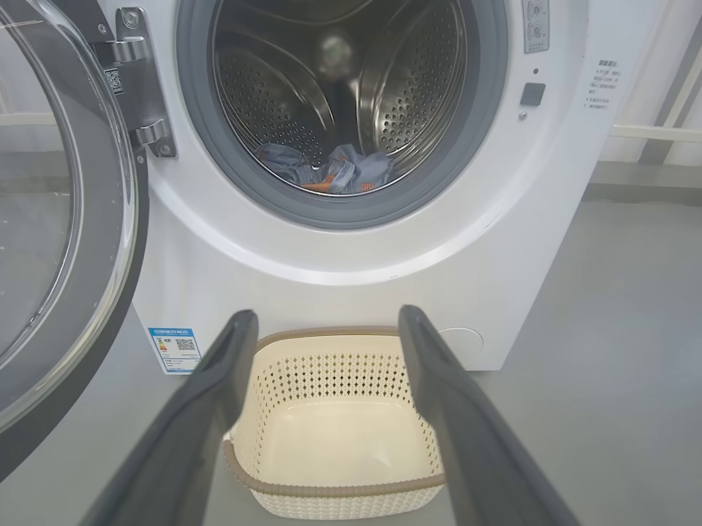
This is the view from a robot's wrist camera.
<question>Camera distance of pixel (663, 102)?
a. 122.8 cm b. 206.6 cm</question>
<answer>a</answer>
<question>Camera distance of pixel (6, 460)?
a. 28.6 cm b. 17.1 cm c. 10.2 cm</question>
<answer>b</answer>
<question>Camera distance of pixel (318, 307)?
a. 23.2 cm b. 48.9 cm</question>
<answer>b</answer>
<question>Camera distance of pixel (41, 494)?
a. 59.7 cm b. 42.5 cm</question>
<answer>b</answer>
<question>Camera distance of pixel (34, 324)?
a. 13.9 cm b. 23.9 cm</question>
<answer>b</answer>
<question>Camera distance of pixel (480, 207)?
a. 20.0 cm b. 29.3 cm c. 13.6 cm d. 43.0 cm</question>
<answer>d</answer>
